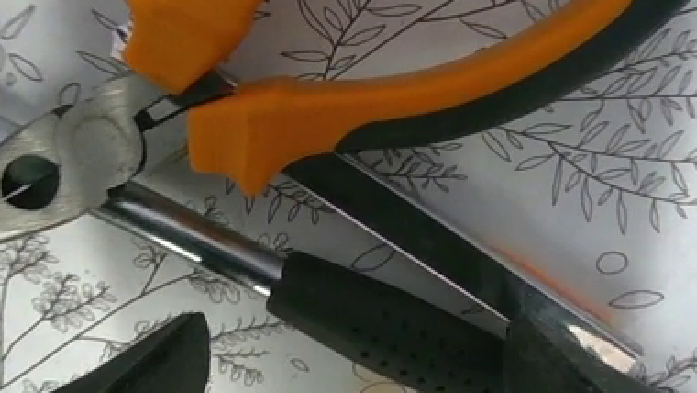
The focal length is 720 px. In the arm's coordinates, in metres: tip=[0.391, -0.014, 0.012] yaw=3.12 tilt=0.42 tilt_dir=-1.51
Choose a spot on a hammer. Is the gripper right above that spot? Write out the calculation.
Hammer: pixel (397, 331)
Where the gripper would land: (353, 327)
Gap right in the image ≈ 0.009 m
Gap up in the image ≈ 0.001 m
Image right, in the arm's axes = (cos(yaw), sin(yaw)) = (cos(3.12), sin(3.12)) = (-1.000, 0.022)
Image up, in the arm's axes = (-sin(yaw), cos(yaw)) = (-0.022, -1.000)
Move = gap right * image right + gap up * image up = 0.009 * (-1.000, 0.022) + 0.001 * (-0.022, -1.000) = (-0.009, -0.001) m
Goal = tip + move = (0.391, -0.014) + (-0.009, -0.001) = (0.382, -0.015) m
Distance to move = sqrt((-0.009)^2 + (-0.001)^2) = 0.009 m
Lined up (within 0.02 m)? 0.009 < 0.02, so yes
